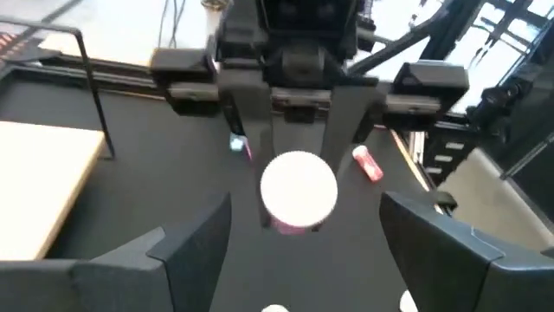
Q1. Quick one: is the white cap under 4.2 centimeters wide? Return a boolean.
A1. true

Q2. Tell me the distance between the camera and the white cap. Answer in centimetres. Roughly is fine.
A2. 10

